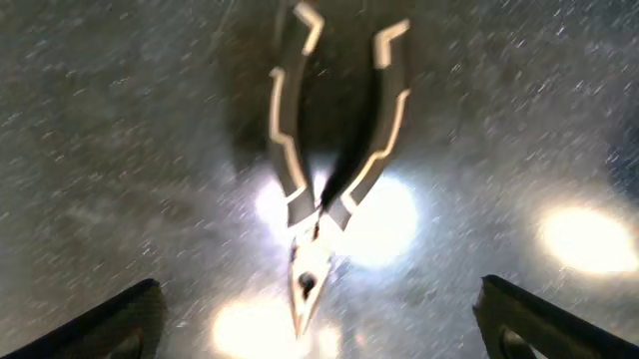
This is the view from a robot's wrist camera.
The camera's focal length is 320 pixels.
<question>Work out how far the spot at pixel x=315, y=32 is from the spot at pixel x=345, y=211. [mm] Leave out the unit.</question>
<answer>75</answer>
<question>How far apart are the spot at pixel x=390, y=202 and the spot at pixel x=350, y=103 in real space, point to point, in mm? Leave out the unit.</question>
<answer>53</answer>
<question>The spot at pixel x=611, y=175 to the spot at pixel x=162, y=37, how far, in mm? Leave out the unit.</question>
<answer>219</answer>
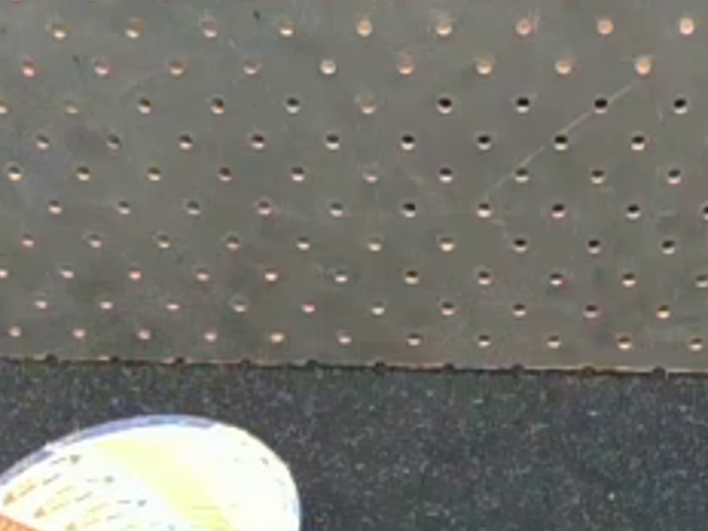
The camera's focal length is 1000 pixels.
<question>Work out how far the spot at pixel x=486, y=386 is from the spot at pixel x=166, y=245. [mm] Leave out the unit.</question>
<answer>127</answer>
<question>How far apart are the spot at pixel x=105, y=25 and the spot at pixel x=83, y=254 in real space, point to point, in mm? Leave out the unit.</question>
<answer>88</answer>
<question>The spot at pixel x=410, y=44 to the spot at pixel x=440, y=291, how far, in mm? Leave out the unit.</question>
<answer>90</answer>
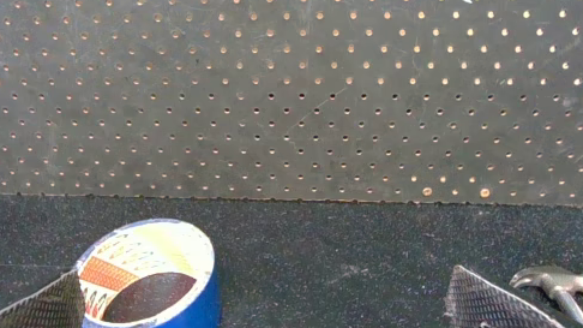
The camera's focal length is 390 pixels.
<question>Work out how far the spot at pixel x=540, y=316 is from the spot at pixel x=431, y=15. [mm] Leave out the unit.</question>
<answer>266</answer>
<question>How far apart are the spot at pixel x=18, y=161 and the spot at pixel x=484, y=156 in real space, point to point, in mm? Leave out the unit.</question>
<answer>431</answer>
<question>The spot at pixel x=91, y=179 to the spot at pixel x=122, y=213, how far, in mm? Leave out the unit.</question>
<answer>50</answer>
